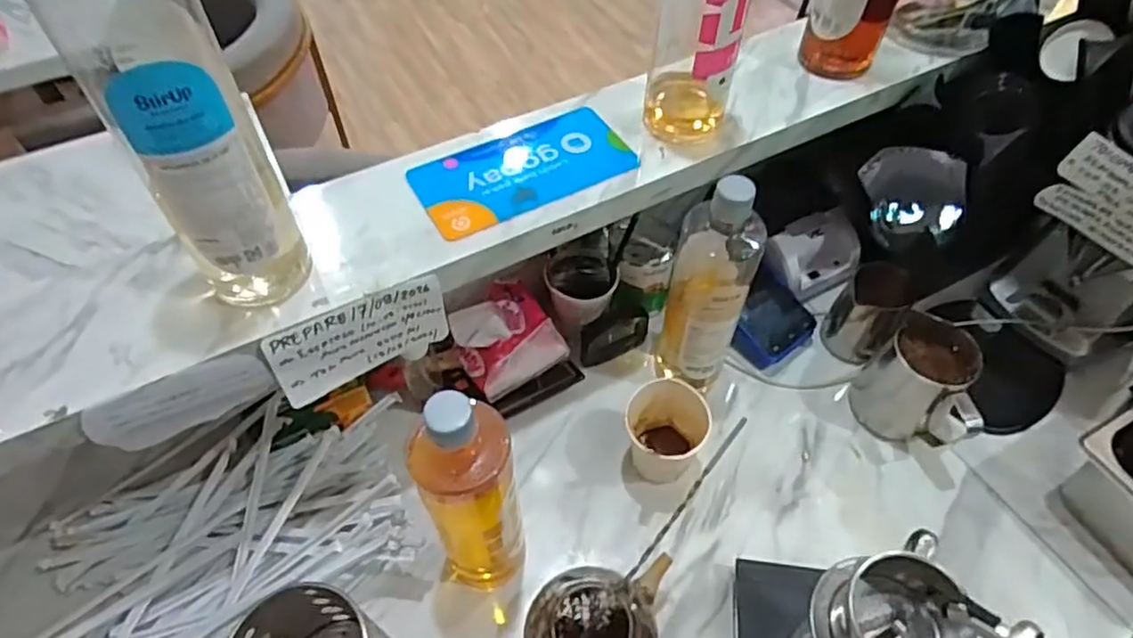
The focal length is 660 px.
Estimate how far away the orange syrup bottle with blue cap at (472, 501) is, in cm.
50.1
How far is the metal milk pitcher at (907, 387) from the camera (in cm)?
64.2
